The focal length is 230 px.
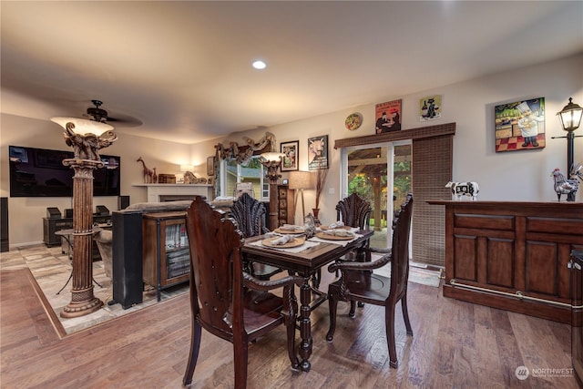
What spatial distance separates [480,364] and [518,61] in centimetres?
329

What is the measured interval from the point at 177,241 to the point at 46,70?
2.76 metres

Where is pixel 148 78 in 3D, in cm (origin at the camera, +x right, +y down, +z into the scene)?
(-193, -155, 315)

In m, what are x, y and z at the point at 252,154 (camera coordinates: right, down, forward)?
(-0.95, -0.98, 5.75)

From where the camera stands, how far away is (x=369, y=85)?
3.36 m

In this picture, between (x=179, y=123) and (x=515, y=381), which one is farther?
(x=179, y=123)

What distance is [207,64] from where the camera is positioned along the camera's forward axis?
2801mm

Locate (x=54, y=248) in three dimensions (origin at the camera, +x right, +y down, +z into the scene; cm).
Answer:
(-475, 108, 469)

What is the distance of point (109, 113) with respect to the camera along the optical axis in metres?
4.56

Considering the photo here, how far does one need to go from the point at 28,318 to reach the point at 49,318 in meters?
0.19

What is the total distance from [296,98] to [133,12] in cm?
233

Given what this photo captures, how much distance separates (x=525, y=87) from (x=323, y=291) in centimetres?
352

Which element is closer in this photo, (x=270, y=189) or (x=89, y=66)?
(x=89, y=66)

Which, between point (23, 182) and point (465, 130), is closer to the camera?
point (465, 130)

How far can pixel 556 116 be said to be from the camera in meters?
2.72

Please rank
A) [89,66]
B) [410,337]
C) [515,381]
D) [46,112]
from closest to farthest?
[515,381]
[410,337]
[89,66]
[46,112]

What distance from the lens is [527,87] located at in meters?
2.88

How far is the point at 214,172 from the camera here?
6594mm

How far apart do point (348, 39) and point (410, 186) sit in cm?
240

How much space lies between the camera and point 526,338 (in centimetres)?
182

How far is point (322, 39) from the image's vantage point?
2.36m

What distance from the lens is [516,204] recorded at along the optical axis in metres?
2.16

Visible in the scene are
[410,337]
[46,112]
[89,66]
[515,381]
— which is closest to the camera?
[515,381]
